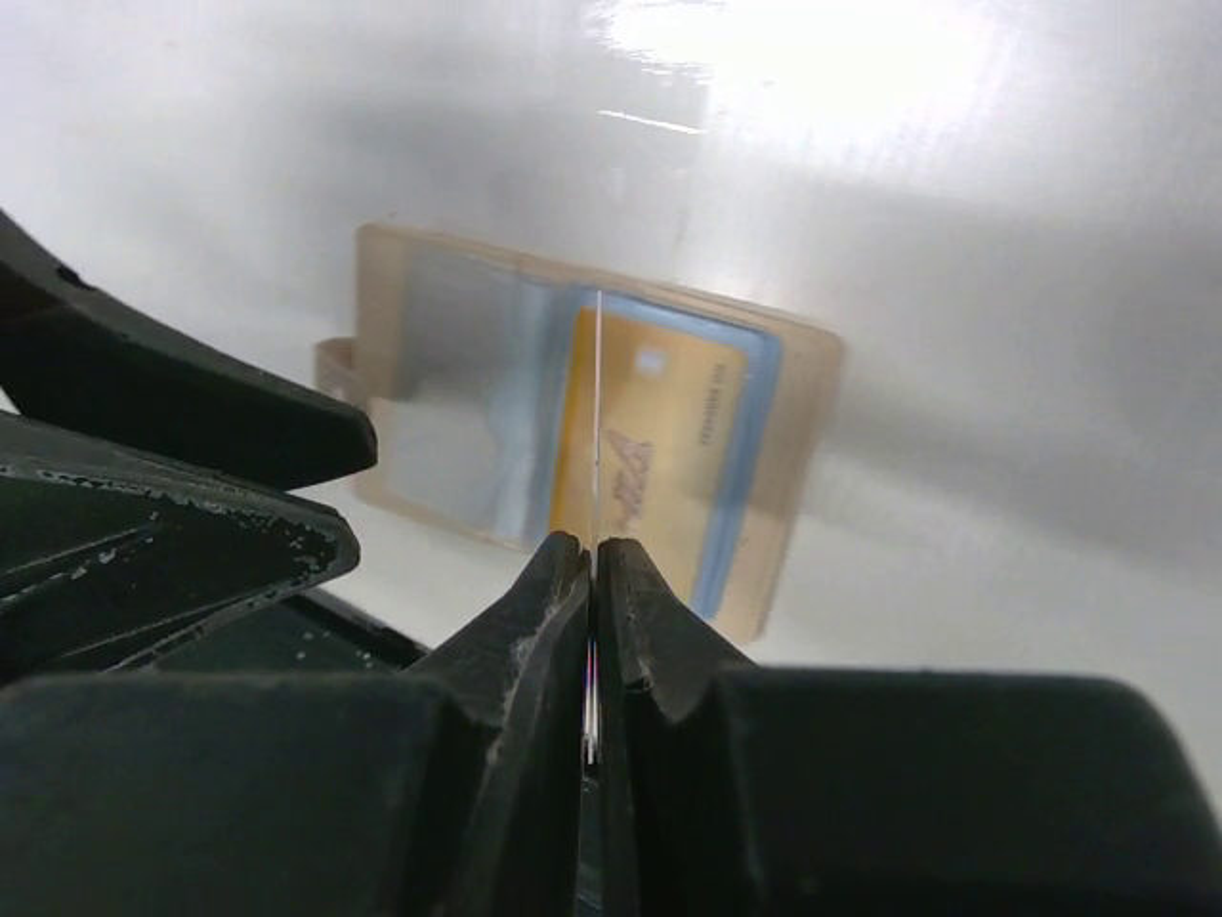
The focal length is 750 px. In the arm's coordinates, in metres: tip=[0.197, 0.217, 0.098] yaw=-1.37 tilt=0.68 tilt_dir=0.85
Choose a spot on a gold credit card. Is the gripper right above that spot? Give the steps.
Gold credit card: at (673, 383)
Spot straight below the gripper: (725, 428)
Offset right in the image ≈ -0.016 m
Offset up in the image ≈ 0.012 m
Image right, in the arm's axes = (cos(yaw), sin(yaw)) = (cos(-1.37), sin(-1.37)) = (0.199, -0.980)
Image up, in the arm's axes = (-sin(yaw), cos(yaw)) = (0.980, 0.199)
Move = offset right · image right + offset up · image up = -0.016 · (0.199, -0.980) + 0.012 · (0.980, 0.199) = (0.009, 0.018) m
Target = tip + move = (0.197, 0.217) + (0.009, 0.018) = (0.206, 0.235) m
Distance to move = √(0.009² + 0.018²) = 0.02012 m
Lined up (within 0.02 m)? 0.02012 ≥ 0.02, so no
